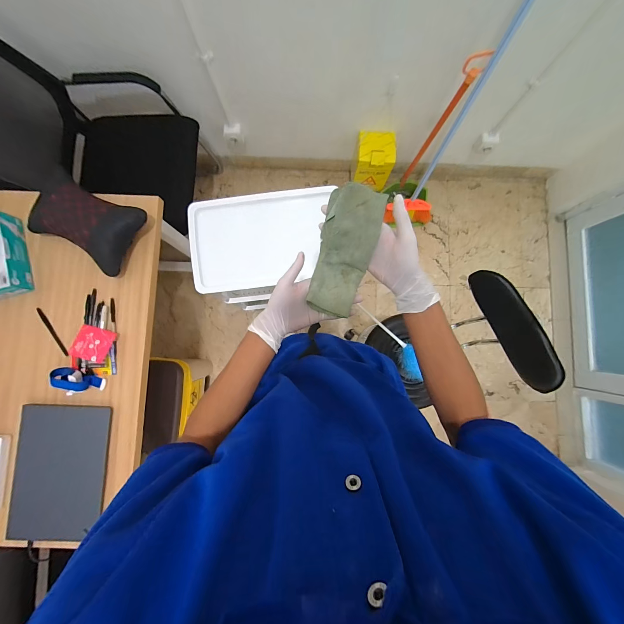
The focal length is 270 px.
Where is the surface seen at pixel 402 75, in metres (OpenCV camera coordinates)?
(0.322, -0.844, 0.973)

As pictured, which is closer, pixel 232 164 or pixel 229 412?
pixel 229 412

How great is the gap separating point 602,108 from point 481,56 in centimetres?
90.4

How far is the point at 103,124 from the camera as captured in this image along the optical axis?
1045 millimetres

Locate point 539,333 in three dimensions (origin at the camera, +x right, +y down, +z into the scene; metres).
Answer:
(0.535, 0.051, 0.640)

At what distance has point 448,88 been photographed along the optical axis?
37.08 inches

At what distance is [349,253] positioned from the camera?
1.359ft

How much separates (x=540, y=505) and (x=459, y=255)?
141.7cm

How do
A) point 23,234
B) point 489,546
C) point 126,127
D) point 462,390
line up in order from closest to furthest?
point 489,546, point 462,390, point 23,234, point 126,127

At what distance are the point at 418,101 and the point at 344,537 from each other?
1313mm

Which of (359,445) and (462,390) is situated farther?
(462,390)

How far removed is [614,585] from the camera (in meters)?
0.150

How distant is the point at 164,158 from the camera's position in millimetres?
1111

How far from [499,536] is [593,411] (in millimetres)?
1666

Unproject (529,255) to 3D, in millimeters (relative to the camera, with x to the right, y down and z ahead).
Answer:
(1120, -294, 1407)

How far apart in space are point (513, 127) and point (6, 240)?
85.47 inches

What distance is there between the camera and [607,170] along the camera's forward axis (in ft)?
3.877

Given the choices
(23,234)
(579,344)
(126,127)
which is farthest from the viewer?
(579,344)

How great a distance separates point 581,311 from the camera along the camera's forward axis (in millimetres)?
1322

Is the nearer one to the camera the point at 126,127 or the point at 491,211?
the point at 126,127

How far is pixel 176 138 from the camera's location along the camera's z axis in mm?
1081

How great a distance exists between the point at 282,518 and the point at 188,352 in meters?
1.360

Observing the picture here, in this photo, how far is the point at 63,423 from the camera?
706 millimetres
